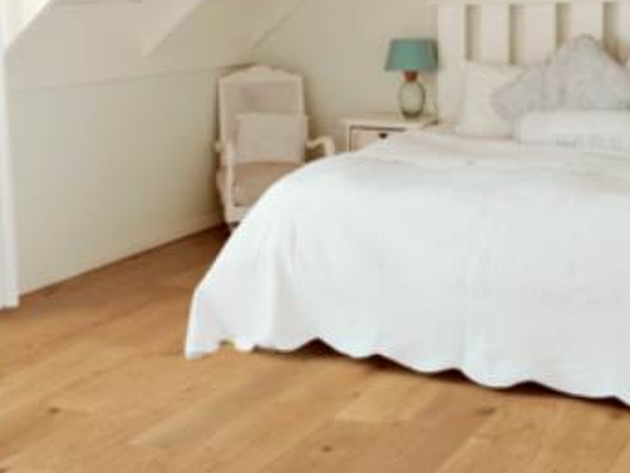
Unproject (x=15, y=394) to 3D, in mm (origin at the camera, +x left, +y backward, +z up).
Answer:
(902, -4242, -477)

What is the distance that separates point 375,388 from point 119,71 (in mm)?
2451

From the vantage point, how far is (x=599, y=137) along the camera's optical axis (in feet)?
17.8

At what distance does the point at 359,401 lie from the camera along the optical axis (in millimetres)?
4215

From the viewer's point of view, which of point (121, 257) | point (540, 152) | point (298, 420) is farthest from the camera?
point (121, 257)

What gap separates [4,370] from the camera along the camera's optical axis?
450cm

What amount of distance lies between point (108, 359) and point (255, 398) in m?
0.66

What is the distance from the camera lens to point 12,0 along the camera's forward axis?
5.28 metres

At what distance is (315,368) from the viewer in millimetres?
4552

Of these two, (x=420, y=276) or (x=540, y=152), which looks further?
(x=540, y=152)

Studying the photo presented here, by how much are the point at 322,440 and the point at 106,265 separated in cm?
262

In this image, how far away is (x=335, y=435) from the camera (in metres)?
3.90

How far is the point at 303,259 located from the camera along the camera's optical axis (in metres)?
4.61

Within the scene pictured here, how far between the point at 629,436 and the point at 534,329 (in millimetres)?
464

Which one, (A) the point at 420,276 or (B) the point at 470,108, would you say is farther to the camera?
(B) the point at 470,108

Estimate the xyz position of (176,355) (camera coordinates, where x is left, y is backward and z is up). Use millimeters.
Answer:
(458, -4718, -395)

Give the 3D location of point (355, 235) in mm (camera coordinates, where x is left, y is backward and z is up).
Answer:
(-123, -4528, 1)

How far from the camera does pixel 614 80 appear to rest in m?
5.85

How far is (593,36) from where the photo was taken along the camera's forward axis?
21.0 ft

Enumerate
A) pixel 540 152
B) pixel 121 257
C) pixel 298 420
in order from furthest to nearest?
1. pixel 121 257
2. pixel 540 152
3. pixel 298 420

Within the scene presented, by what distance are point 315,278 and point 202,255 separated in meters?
1.96

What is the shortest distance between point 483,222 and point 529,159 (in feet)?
2.63

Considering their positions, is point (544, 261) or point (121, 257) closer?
point (544, 261)
